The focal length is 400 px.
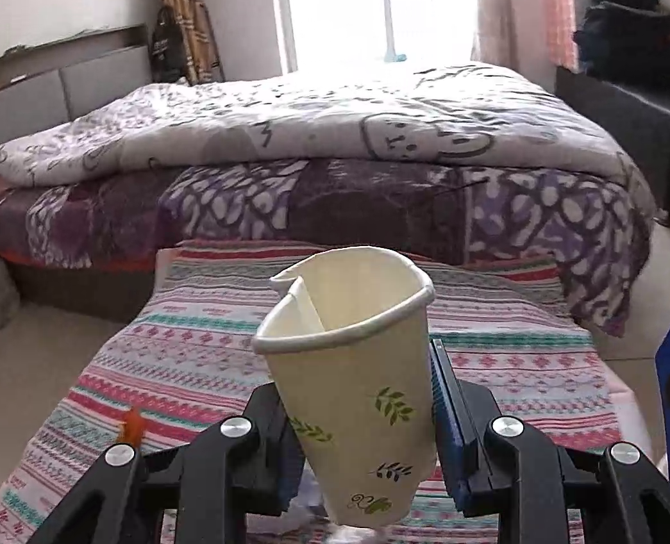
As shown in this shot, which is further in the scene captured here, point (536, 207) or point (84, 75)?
point (84, 75)

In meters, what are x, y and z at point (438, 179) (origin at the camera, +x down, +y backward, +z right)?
(-0.133, -0.545, 0.148)

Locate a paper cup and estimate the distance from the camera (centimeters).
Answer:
(355, 377), 7.8 centimeters

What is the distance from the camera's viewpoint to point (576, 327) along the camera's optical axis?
0.385m

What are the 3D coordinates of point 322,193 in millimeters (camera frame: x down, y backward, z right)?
(-116, -583, -20)

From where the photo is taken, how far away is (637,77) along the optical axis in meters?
1.149

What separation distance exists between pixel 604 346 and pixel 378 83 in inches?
39.78

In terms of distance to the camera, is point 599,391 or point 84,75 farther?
point 84,75

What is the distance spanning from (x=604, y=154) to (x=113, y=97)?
223.0cm

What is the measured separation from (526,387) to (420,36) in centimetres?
247.3

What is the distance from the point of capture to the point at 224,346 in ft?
1.411

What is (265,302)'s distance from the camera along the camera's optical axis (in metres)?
0.488

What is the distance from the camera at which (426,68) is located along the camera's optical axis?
1355 mm

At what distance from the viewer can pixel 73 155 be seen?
2.985 ft

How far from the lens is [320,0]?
218.0 centimetres

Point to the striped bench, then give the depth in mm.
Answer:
(188, 345), 441 mm

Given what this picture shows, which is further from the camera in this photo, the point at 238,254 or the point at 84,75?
the point at 84,75

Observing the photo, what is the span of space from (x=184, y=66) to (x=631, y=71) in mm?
2467

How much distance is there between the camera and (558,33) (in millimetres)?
1633
